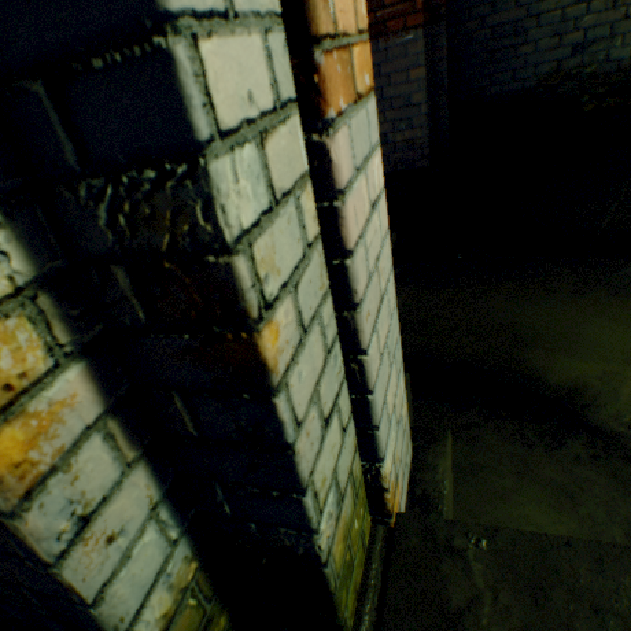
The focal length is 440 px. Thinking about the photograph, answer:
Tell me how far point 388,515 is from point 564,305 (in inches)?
96.5

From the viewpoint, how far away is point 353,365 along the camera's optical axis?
809mm

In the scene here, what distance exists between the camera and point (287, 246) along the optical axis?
0.56 metres

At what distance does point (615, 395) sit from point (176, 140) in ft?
8.08

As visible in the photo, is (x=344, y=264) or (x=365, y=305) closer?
(x=344, y=264)

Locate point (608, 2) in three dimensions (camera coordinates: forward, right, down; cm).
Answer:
(382, 228, -245)

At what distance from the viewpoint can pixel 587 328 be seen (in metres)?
2.71

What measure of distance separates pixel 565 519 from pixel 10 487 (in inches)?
67.0

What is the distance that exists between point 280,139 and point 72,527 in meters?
0.53

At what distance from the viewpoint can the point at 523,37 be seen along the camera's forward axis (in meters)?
4.13

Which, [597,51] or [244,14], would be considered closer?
[244,14]

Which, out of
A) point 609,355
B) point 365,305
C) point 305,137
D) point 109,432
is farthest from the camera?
point 609,355

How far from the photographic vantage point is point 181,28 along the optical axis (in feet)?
1.15

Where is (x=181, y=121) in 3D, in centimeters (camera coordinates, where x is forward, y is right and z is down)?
(38, -12, -17)

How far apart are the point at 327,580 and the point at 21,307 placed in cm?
63

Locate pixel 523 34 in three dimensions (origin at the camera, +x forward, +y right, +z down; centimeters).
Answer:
(412, 177, -242)

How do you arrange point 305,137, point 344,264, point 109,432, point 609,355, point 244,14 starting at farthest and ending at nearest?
point 609,355
point 344,264
point 305,137
point 109,432
point 244,14

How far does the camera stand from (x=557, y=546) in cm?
94

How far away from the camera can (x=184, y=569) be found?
0.69 meters

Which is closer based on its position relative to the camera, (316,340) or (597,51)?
(316,340)

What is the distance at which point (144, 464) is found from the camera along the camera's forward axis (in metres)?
0.60

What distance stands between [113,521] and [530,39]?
4922 mm

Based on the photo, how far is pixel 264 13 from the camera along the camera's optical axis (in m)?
0.50
